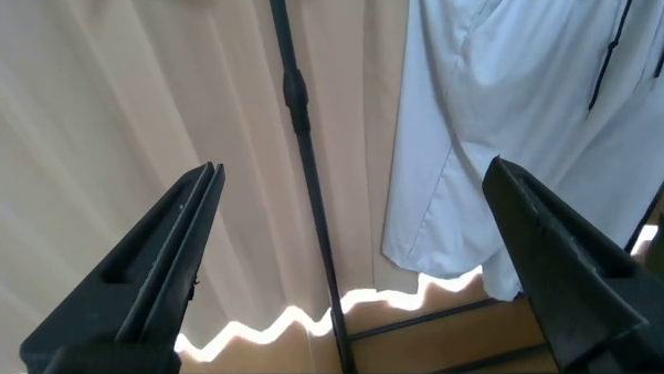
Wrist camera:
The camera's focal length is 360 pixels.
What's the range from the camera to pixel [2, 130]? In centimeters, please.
65.6
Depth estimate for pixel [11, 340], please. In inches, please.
40.7
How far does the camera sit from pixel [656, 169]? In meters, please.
0.546
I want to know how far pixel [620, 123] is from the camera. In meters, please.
0.524
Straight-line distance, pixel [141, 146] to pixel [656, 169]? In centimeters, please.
90.6
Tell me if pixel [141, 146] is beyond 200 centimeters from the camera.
no
